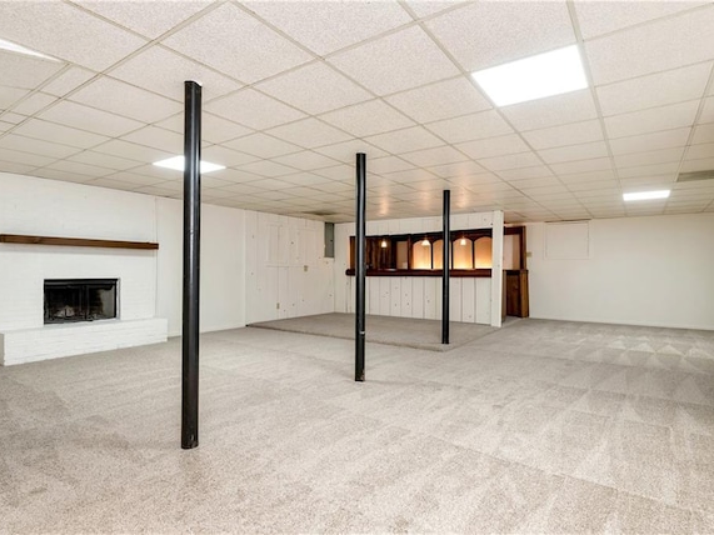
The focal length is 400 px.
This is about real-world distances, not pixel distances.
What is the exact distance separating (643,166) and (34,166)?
7967 mm

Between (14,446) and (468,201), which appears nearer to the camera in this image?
(14,446)

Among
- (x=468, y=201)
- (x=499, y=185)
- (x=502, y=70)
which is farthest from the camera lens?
(x=468, y=201)

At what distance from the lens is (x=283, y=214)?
32.4 ft

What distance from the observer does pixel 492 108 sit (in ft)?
11.0

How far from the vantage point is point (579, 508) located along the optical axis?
215 centimetres

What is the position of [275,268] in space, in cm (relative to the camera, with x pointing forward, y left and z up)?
(993, 199, -2)

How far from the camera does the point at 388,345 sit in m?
6.89

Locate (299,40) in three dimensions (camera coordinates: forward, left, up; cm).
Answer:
(239, 34, 134)

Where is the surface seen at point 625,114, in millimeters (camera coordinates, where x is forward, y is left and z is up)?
(3400, -2292, 1305)

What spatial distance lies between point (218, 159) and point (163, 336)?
369 centimetres

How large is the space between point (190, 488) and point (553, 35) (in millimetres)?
3349

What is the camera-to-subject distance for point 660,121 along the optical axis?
355 cm

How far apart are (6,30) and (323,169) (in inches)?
136

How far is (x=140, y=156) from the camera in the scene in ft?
16.1

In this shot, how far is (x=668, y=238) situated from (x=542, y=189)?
492cm

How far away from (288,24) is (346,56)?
455 millimetres

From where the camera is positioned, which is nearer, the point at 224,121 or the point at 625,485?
the point at 625,485

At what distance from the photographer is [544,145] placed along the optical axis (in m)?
4.29

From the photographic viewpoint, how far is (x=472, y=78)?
283 centimetres

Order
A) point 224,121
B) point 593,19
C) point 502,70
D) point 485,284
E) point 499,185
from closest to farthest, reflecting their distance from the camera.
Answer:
1. point 593,19
2. point 502,70
3. point 224,121
4. point 499,185
5. point 485,284

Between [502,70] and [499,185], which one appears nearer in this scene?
[502,70]

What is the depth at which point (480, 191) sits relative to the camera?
6.82 metres
